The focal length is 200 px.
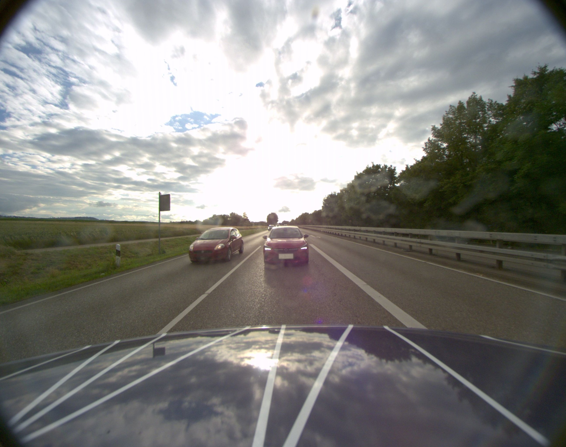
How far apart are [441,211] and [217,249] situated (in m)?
26.1

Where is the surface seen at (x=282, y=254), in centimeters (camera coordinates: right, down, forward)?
(-4, 99, 687)

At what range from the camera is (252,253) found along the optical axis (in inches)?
449

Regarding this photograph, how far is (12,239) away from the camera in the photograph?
11.6 metres

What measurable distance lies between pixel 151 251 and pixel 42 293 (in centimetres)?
650

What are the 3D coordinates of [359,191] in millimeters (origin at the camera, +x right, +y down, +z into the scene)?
(14997, -6711, 39657)

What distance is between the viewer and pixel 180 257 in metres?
10.8

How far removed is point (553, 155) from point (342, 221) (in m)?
48.7

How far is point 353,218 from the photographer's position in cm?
5427

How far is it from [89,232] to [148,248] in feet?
26.3

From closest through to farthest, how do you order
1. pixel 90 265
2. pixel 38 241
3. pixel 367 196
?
pixel 90 265 < pixel 38 241 < pixel 367 196

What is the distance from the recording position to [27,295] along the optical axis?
508 centimetres

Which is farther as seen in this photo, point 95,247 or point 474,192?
point 474,192

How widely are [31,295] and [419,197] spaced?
2679 cm

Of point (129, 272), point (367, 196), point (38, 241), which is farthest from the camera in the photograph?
point (367, 196)

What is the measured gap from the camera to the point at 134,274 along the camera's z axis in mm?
7324

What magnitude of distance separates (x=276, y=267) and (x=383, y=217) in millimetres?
35765

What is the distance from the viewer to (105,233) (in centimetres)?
1774

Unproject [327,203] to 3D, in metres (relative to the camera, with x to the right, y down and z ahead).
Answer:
(15.47, -8.01, 70.80)

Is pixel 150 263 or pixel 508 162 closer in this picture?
pixel 150 263

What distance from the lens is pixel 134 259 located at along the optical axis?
11.6 m

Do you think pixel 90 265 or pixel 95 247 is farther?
pixel 95 247

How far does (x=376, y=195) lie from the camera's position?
128 ft
